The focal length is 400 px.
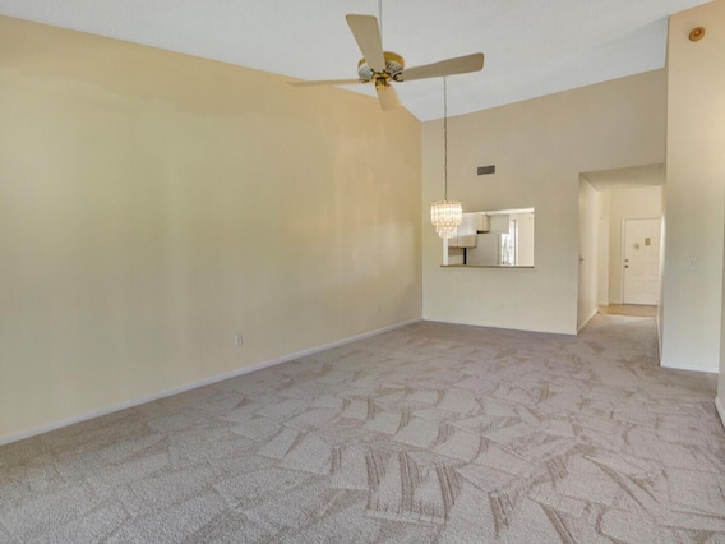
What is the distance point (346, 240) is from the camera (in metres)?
5.45

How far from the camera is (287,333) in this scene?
15.5 ft

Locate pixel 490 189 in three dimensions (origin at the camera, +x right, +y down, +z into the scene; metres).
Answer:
(2.06, -1.33, 6.47)

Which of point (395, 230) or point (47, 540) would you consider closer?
point (47, 540)

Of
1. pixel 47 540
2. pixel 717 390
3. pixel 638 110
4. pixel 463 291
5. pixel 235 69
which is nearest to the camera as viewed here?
pixel 47 540

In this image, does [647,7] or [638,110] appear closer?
[647,7]

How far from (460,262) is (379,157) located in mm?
2404

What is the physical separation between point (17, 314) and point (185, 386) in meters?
1.49

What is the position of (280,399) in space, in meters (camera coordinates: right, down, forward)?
(-0.74, 1.13, 3.49)

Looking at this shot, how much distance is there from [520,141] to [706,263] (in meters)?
2.97

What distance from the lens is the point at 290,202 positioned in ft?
15.3

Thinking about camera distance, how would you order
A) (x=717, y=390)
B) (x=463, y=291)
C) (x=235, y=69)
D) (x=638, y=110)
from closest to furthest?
(x=717, y=390), (x=235, y=69), (x=638, y=110), (x=463, y=291)

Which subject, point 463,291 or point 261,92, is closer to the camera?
point 261,92

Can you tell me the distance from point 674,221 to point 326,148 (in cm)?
396

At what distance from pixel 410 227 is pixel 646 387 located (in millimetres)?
4036

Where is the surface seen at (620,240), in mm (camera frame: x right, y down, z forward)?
(5746, -699, 9075)

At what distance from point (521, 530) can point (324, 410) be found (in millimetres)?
1744

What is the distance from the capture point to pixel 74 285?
3.01 meters

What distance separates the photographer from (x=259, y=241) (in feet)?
14.2

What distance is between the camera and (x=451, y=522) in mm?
1900

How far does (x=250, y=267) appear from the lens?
168 inches

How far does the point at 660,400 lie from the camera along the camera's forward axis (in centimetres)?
345

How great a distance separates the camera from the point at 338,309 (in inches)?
212
